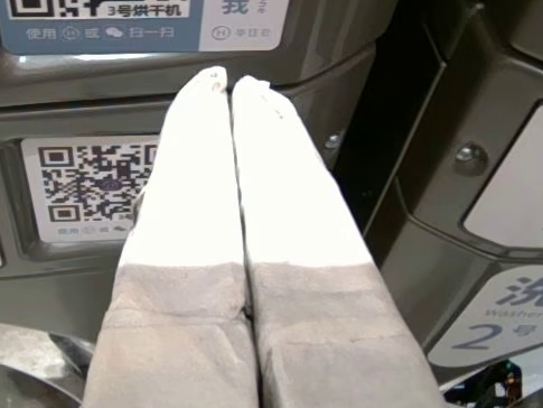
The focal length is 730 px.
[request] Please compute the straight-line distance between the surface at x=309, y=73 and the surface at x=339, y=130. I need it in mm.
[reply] 72 mm
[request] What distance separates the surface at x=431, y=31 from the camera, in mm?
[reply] 356 mm
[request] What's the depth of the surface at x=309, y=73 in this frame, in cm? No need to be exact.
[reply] 29 cm
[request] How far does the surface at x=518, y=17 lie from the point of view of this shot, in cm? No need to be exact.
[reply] 31 cm
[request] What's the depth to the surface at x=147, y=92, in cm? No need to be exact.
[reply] 27 cm
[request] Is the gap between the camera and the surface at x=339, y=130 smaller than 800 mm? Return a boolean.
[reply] True
